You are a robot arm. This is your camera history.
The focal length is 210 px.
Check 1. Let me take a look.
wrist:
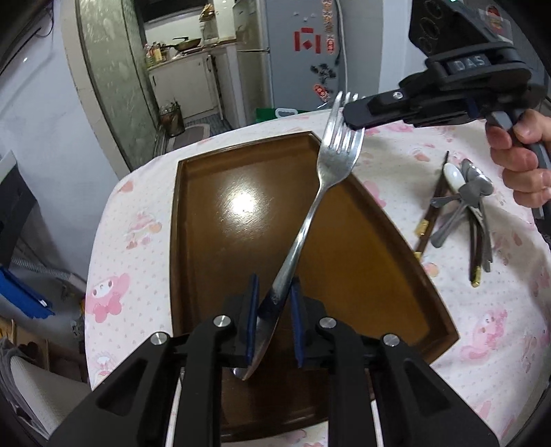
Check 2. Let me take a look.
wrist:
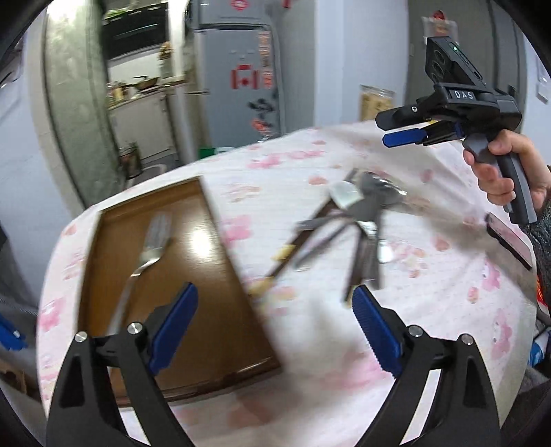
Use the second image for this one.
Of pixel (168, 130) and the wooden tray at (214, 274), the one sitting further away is pixel (168, 130).
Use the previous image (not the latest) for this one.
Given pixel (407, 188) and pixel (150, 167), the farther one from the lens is pixel (150, 167).
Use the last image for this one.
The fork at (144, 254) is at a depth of 21 centimetres.
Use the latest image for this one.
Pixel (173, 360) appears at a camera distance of 13 centimetres.
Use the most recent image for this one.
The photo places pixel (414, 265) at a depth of 20 centimetres.
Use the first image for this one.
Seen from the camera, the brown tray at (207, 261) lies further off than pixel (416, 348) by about 6 centimetres.
